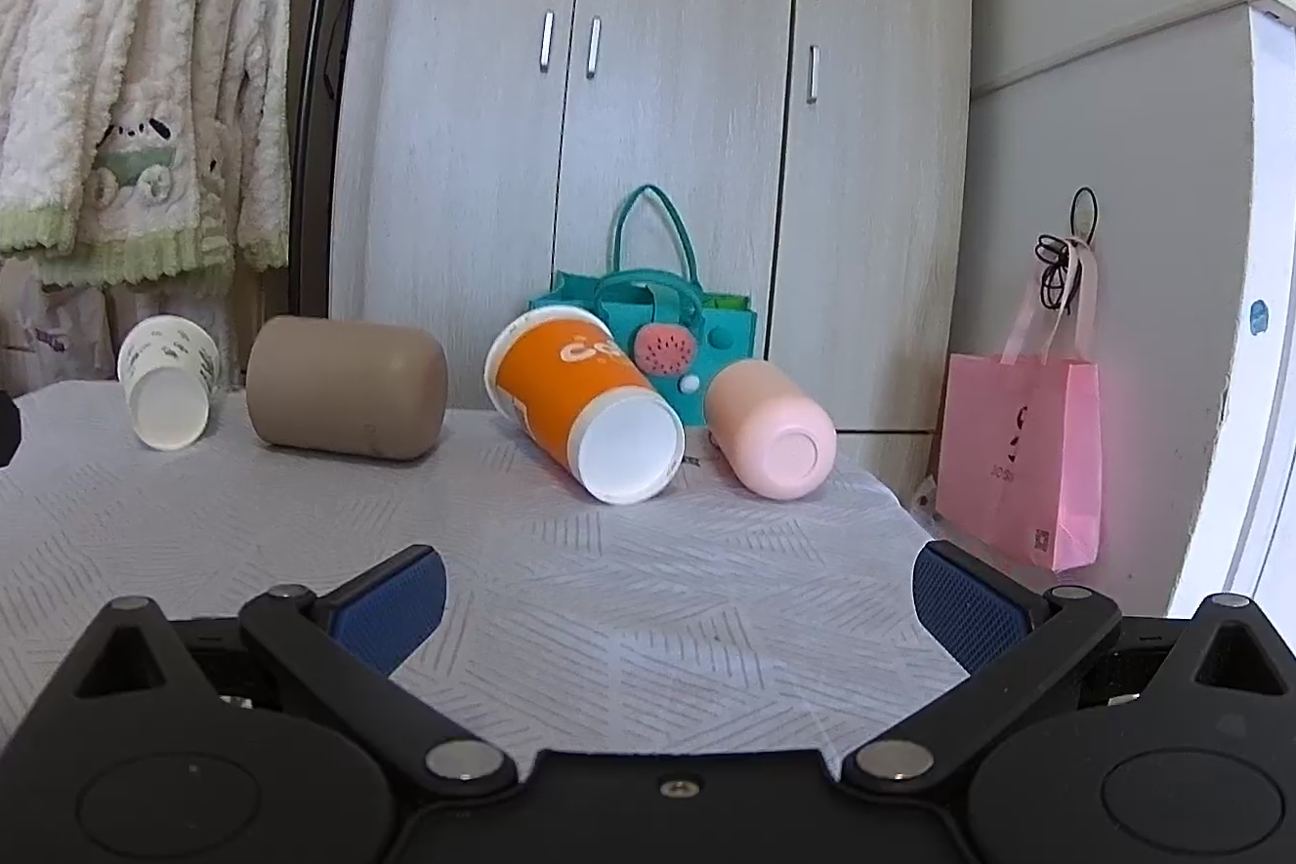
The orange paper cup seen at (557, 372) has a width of 66 millimetres.
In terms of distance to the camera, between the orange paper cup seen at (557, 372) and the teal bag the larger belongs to the teal bag.
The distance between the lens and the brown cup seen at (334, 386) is 362 millimetres.
